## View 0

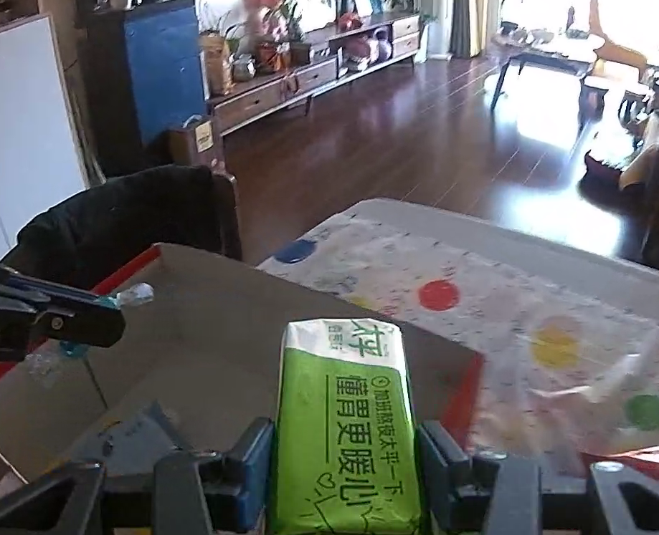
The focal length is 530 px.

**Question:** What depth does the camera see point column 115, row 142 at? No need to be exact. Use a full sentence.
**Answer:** Seen from the camera, point column 115, row 142 lies at a depth of 224 centimetres.

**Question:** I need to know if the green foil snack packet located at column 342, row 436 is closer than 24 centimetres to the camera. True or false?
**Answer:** true

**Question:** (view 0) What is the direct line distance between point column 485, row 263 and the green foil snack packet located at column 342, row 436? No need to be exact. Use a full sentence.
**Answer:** The vector from point column 485, row 263 to the green foil snack packet located at column 342, row 436 has a length of 47 centimetres.

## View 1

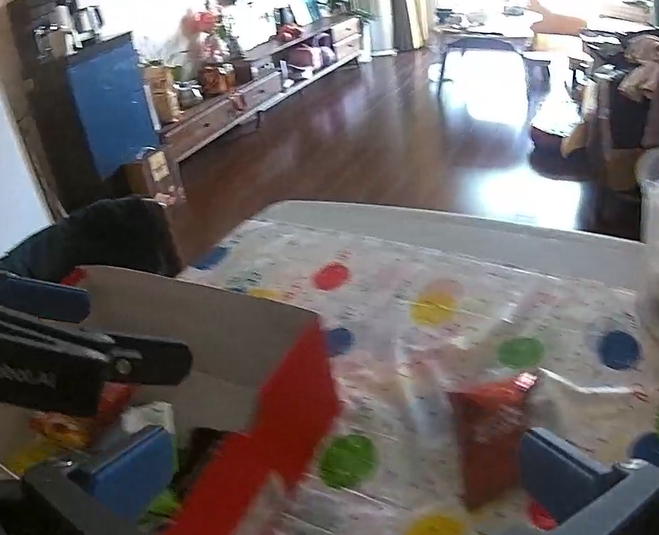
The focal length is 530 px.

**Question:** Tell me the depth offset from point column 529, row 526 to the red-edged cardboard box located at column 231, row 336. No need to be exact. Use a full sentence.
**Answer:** Along the optical axis, the red-edged cardboard box located at column 231, row 336 is offset behind point column 529, row 526 by 13 centimetres.

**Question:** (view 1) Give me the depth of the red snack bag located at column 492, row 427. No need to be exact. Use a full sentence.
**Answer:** Along the camera's viewing axis, the red snack bag located at column 492, row 427 is 35 centimetres out.

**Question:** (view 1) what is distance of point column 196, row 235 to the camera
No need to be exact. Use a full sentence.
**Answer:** Relative to the camera, point column 196, row 235 sits at a depth of 236 centimetres.

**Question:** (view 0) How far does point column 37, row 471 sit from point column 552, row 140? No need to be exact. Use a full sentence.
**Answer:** The segment joining point column 552, row 140 and point column 37, row 471 has a length of 316 centimetres.

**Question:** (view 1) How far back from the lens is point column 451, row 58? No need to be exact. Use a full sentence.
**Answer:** Point column 451, row 58 sits 365 centimetres from the camera.

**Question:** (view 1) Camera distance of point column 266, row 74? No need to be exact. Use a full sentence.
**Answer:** The depth of point column 266, row 74 is 324 centimetres.

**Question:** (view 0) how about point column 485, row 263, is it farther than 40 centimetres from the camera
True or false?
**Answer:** true

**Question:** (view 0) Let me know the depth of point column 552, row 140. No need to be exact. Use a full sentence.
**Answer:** Measured from the camera, point column 552, row 140 is 295 centimetres away.

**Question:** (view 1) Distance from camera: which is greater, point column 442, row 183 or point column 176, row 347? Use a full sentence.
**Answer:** Between point column 442, row 183 and point column 176, row 347, the object deeper in the scene is point column 442, row 183.

